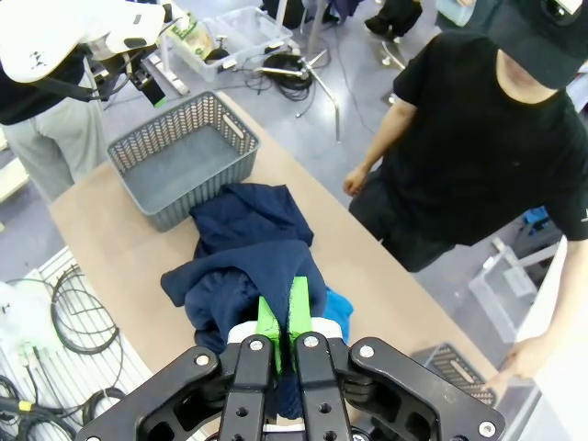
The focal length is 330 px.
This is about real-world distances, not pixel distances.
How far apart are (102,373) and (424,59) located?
1.055 meters

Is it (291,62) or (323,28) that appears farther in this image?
(323,28)

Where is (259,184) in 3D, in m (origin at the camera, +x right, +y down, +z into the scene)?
(-0.079, -0.105, 0.781)

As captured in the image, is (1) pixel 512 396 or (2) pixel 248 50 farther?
(2) pixel 248 50

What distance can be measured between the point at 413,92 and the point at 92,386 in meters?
1.057

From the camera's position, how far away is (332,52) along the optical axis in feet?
7.786

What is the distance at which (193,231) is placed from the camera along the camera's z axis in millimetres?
748

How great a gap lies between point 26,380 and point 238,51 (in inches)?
82.97

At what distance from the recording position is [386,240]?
1017 millimetres

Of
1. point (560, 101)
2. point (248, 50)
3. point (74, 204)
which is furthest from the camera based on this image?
point (248, 50)

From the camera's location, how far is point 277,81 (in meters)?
2.120

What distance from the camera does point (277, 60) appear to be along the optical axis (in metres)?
2.191

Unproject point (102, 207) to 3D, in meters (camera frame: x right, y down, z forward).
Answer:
(-0.467, -0.054, 0.730)

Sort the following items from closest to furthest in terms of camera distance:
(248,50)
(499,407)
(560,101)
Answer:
(560,101)
(499,407)
(248,50)

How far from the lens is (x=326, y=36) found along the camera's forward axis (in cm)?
246.0

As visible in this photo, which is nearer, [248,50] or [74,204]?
[74,204]

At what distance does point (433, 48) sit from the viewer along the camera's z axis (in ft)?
1.850

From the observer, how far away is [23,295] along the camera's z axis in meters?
0.698

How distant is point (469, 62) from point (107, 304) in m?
0.881

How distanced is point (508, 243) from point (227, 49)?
2.392 m

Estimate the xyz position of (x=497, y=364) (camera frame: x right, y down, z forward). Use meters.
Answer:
(1.231, 0.814, 1.645)

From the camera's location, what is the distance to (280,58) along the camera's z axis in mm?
2198

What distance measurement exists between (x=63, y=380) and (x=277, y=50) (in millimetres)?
2363
